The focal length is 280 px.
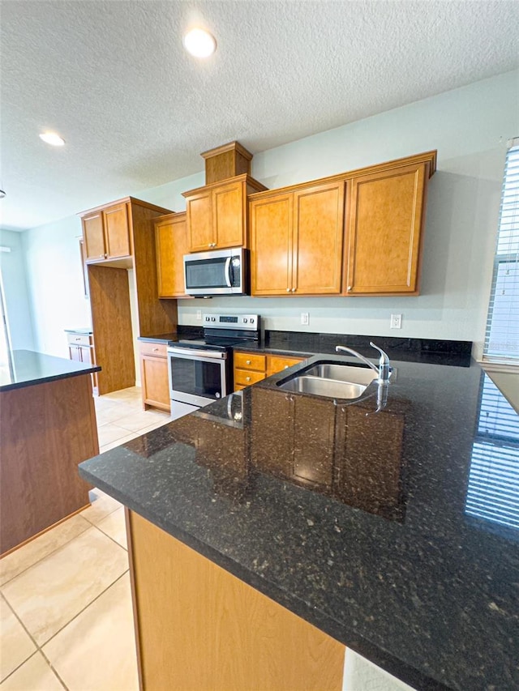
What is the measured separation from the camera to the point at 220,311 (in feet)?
10.8

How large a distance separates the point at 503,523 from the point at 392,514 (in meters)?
0.18

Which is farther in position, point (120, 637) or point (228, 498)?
point (120, 637)

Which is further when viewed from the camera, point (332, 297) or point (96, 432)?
point (332, 297)

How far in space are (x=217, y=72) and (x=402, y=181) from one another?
4.59 ft

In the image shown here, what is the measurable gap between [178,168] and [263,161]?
1.00 m

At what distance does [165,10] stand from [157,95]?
644 mm

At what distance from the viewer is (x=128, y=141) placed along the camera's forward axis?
2568 millimetres

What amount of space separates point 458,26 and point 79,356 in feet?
16.6

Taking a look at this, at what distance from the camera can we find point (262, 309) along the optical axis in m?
2.97

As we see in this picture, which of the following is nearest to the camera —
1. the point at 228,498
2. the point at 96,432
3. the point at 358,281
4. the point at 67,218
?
the point at 228,498

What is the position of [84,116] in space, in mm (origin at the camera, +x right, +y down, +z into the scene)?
(-1387, -1821, 2221)

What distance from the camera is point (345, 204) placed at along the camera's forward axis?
2.13 m

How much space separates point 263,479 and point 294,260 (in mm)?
2094

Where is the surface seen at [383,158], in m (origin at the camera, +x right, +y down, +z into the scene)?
(1.00, -1.52, 2.27)

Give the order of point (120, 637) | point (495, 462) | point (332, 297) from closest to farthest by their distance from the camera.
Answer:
1. point (495, 462)
2. point (120, 637)
3. point (332, 297)

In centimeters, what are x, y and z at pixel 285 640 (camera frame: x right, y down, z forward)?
(5, 53, 50)

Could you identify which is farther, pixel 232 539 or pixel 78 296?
pixel 78 296

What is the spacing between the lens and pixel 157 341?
3082 millimetres

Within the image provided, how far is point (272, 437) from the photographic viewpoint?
2.55 feet

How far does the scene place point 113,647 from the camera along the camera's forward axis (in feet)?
3.52

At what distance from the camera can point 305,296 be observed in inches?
102

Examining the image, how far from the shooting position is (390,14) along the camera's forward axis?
1430mm
